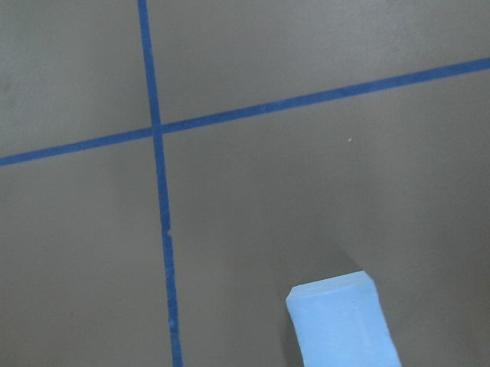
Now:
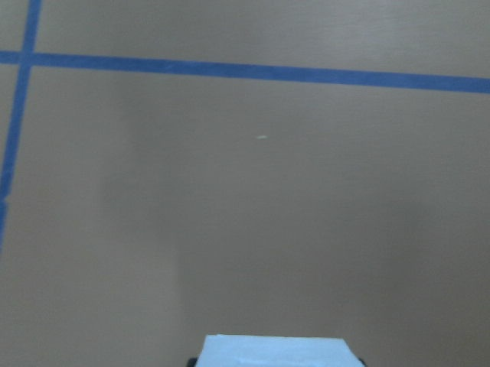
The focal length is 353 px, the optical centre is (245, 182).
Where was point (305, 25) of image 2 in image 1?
[409, 27]
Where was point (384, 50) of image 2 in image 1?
[484, 30]
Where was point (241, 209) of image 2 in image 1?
[391, 186]
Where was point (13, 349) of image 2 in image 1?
[220, 340]
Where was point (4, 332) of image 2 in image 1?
[210, 327]
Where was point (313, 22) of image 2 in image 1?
[415, 23]
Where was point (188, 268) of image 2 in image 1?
[357, 244]
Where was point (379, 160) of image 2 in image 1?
out of view
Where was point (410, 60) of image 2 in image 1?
out of view
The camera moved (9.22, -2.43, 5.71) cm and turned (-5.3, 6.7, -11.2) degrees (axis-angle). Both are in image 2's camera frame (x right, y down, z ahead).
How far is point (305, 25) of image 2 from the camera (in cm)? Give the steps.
Match in image 1: (409, 27)
Lens distortion: small
Corrected for the turn = (409, 27) rotated by (5.3, -6.7, 11.2) degrees = (396, 27)
Disparity in x = 396 - 305 = 91 px
Pixels from centre = 396 - 245 = 151 px
Depth = (focal length · move right - pixels from centre · move ahead) / disparity = (353 · 9.22 - 151 · 5.71) / 91 = (3254.66 - 862.21) / 91 = 2392.45 / 91 = 26.3 cm
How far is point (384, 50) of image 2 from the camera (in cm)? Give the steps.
Match in image 1: (484, 30)
Lens distortion: small
Corrected for the turn = (484, 30) rotated by (5.3, -6.7, 11.2) degrees = (462, 47)
Disparity in x = 462 - 384 = 78 px
Pixels from centre = 462 - 245 = 217 px
Depth = (focal length · move right - pixels from centre · move ahead) / disparity = (353 · 9.22 - 217 · 5.71) / 78 = (3254.66 - 1239.07) / 78 = 2015.59 / 78 = 25.8 cm
